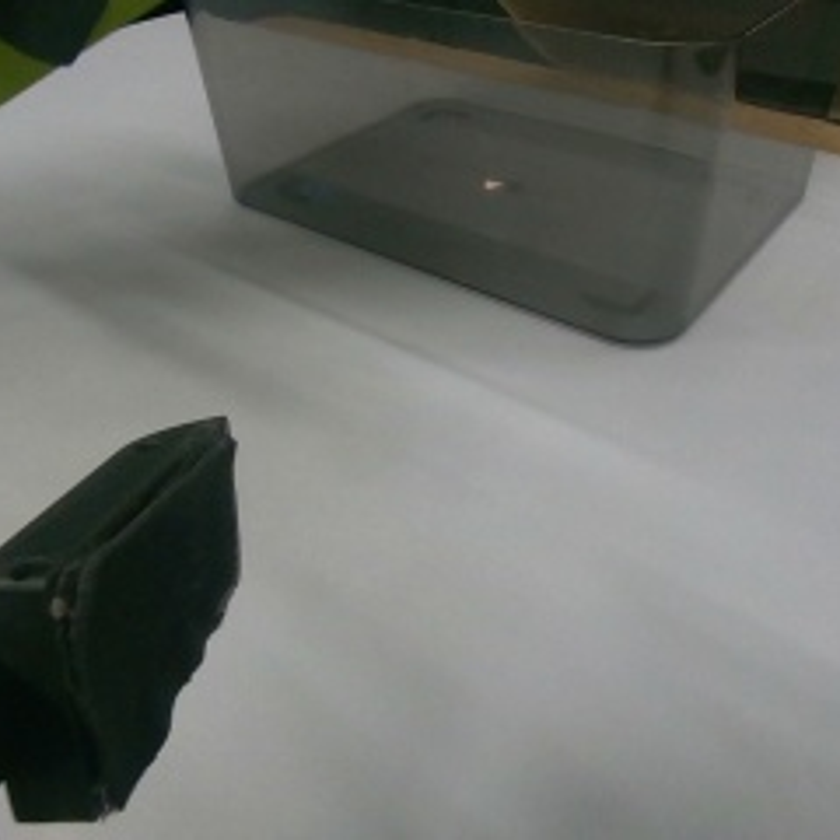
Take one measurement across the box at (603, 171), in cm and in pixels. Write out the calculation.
True span: about 24.5 cm
Edge pixels: (229, 171), (806, 171)
Span in pixels = 806 - 229 = 577 px
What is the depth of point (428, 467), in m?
0.221
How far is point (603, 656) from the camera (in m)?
0.174
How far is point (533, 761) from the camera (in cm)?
15.7
